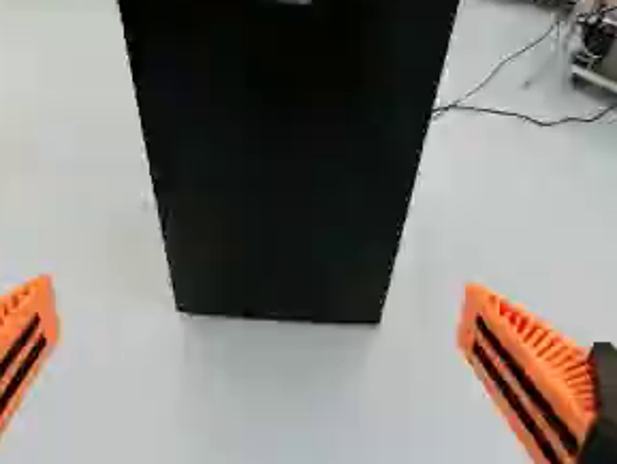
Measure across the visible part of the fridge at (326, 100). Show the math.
Real span ≈ 45.3 cm
Edge pixels: (134, 97), (433, 102)
Apparent span = √((433 - 134)² + (102 - 97)²) = 299 px
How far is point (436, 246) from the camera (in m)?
1.30
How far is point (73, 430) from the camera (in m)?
0.95
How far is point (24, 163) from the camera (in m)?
1.57
